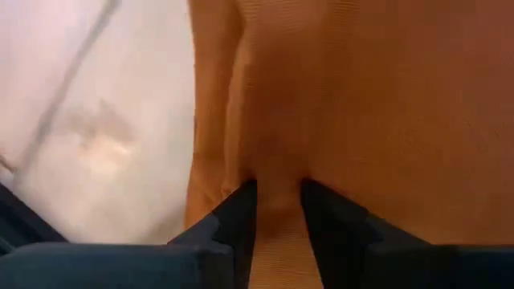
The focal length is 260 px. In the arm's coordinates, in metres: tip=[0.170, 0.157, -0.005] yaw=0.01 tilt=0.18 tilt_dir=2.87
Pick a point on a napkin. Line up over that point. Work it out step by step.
Napkin: at (278, 197)
Going straight down, the gripper lands at: (283, 192)
Gap right in the picture ≈ -0.002 m
Gap up in the picture ≈ -0.002 m
Picture right, in the arm's axes = (cos(yaw), sin(yaw)) = (cos(0.01), sin(0.01)) = (1.000, 0.010)
Picture up, in the arm's axes = (-sin(yaw), cos(yaw)) = (-0.010, 1.000)
Move = gap right · picture right + gap up · picture up = -0.002 · (1.000, 0.010) + (-0.002) · (-0.010, 1.000) = (-0.002, -0.002) m
New position = tip + move = (0.170, 0.157) + (-0.002, -0.002) = (0.168, 0.155) m
Length of the move = √((-0.002)² + (-0.002)²) = 0.003 m
Lined up before moving (within 0.02 m)? 0.003 < 0.02, so yes
